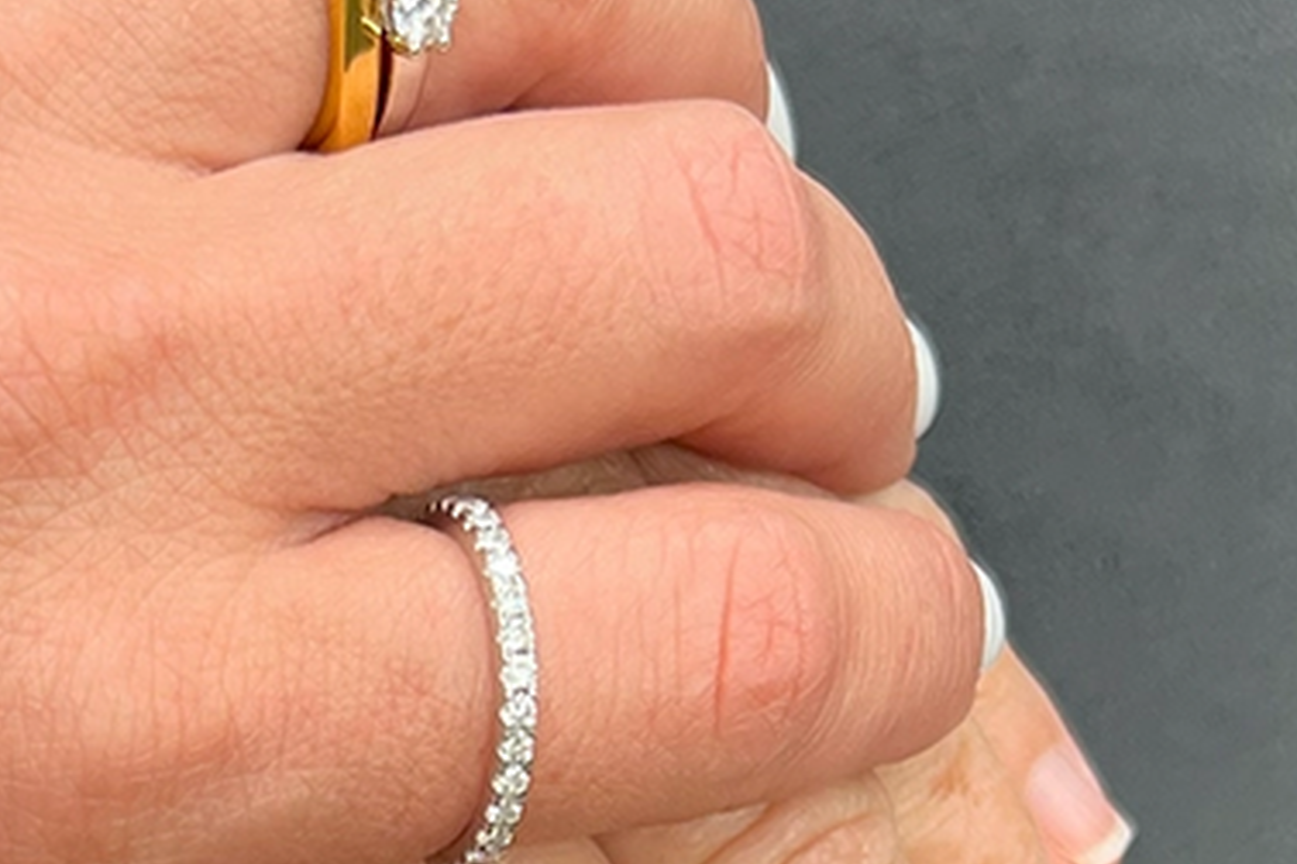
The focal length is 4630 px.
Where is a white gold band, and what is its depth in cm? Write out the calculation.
Pixel: (507, 683)
Opposite edges: (493, 504), (504, 858)
Size in the image = sqrt((504 - 493)**2 + (858 - 504)**2) = 354 px
Physical size ~ 1.9 cm
Depth = focal length * physical size / size in the image = 4630 * 1.9 / 354 = 24.9 cm
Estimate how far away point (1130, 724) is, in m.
0.30
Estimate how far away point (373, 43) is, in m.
0.25
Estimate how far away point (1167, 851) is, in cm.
29.6
